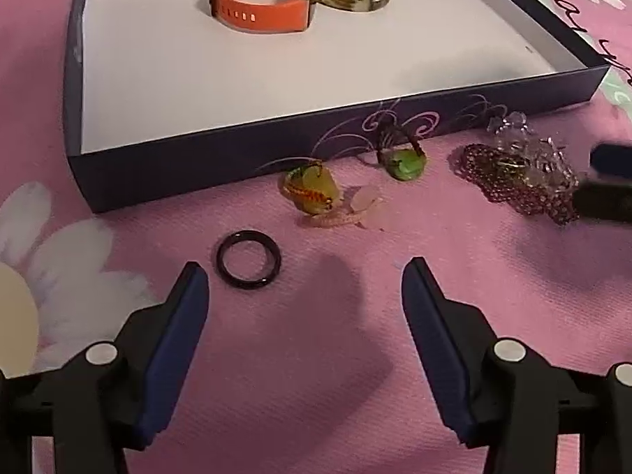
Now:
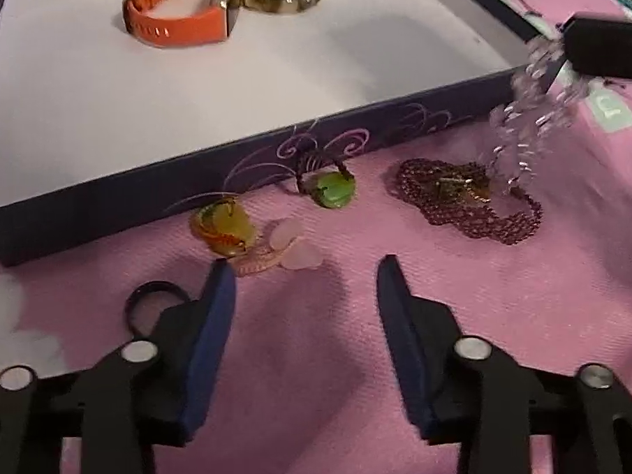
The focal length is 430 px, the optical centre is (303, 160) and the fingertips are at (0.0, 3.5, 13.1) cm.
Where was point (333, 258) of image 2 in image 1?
[404, 222]
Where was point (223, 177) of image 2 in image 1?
[313, 143]
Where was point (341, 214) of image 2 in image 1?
[412, 186]
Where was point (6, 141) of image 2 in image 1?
[99, 100]
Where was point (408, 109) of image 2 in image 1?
[472, 98]
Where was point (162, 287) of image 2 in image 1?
[252, 236]
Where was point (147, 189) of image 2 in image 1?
[239, 148]
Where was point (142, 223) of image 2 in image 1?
[234, 180]
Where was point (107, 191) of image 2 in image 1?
[202, 146]
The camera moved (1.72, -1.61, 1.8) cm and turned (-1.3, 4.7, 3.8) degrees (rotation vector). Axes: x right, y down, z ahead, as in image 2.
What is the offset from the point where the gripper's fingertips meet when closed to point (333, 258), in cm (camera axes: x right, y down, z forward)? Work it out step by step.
Same point in image 1: (404, 222)
Lens distortion: small
Without the rotation = (404, 222) rotated by (1.3, -4.7, -3.8) degrees = (371, 206)
Shift in y = 206 - 258 = -52 px
Pixels from centre = 206 - 160 = 46 px
Depth = (focal length * move down - pixels from centre * move ahead) / shift = (430 * (-1.61) - 46 * 1.8) / (-52) = (-692.3 - 82.8) / (-52) = -775.1 / (-52) = 14.9 cm
Right of the camera = (x - centre x) * depth / focal length = (333 - 303) * 14.9 / 430 = 1.0 cm
Down from the camera = (y - centre y) * depth / focal length = (258 - 160) * 14.9 / 430 = 3.4 cm
From the fingertips = (right, down, depth) - fingertips = (1.0, 3.4, 14.9) - (0.0, 3.5, 13.1) = (1.0, -0.1, 1.8) cm
Would the fingertips close on that exact spot? no
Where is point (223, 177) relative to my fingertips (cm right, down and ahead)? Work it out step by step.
Same point in image 1: (313, 143)
Lens distortion: small
Without the rotation = (313, 143) rotated by (1.3, -4.7, -3.8) degrees = (276, 134)
Shift in x = 276 - 223 = 53 px
Pixels from centre = 276 - 303 = -27 px
Depth = (focal length * move right - pixels from centre * move ahead) / shift = (430 * 1.72 - (-27) * 1.8) / 53 = (739.6 - (-48.6)) / 53 = 788.2 / 53 = 14.9 cm
Right of the camera = (x - centre x) * depth / focal length = (223 - 303) * 14.9 / 430 = -2.8 cm
Down from the camera = (y - centre y) * depth / focal length = (177 - 160) * 14.9 / 430 = 0.6 cm
From the fingertips = (right, down, depth) - fingertips = (-2.8, 0.6, 14.9) - (0.0, 3.5, 13.1) = (-2.8, -2.9, 1.8) cm
Would the fingertips close on that exact spot? no
